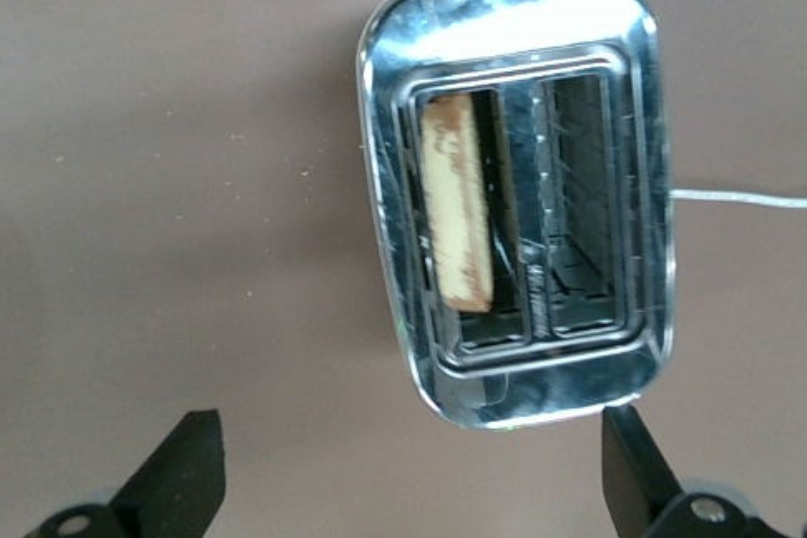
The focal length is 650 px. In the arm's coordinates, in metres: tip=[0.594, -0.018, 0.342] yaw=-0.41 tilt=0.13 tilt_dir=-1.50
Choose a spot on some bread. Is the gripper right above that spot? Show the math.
Bread: pixel (455, 200)
Spot straight below the gripper: (410, 230)
Error right in the picture ≈ 0.023 m
Error up in the picture ≈ 0.014 m
Picture right, in the arm's axes = (cos(yaw), sin(yaw)) = (cos(-0.41), sin(-0.41)) = (0.917, -0.399)
Picture up, in the arm's axes = (-sin(yaw), cos(yaw)) = (0.399, 0.917)
Move = error right · picture right + error up · picture up = 0.023 · (0.917, -0.399) + 0.014 · (0.399, 0.917) = (0.027, 0.004) m
Goal = tip + move = (0.594, -0.018) + (0.027, 0.004) = (0.621, -0.014) m
Length of the move = √(0.027² + 0.004²) = 0.027 m
Lined up (within 0.02 m)? 0.027 ≥ 0.02, so no
